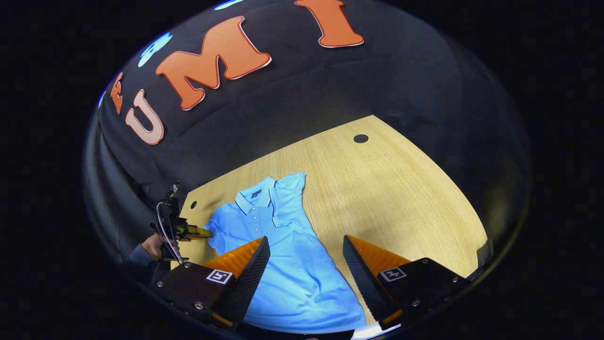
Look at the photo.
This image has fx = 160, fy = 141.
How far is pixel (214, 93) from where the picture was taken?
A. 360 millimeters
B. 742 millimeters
A. 360 millimeters
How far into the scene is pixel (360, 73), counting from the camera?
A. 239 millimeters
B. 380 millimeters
B. 380 millimeters
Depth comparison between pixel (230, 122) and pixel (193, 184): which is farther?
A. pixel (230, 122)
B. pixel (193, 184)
B. pixel (193, 184)
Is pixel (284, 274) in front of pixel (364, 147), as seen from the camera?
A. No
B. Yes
B. Yes
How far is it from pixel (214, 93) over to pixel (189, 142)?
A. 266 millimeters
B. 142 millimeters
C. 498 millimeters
A. 266 millimeters
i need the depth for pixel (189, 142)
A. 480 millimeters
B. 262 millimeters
A. 480 millimeters
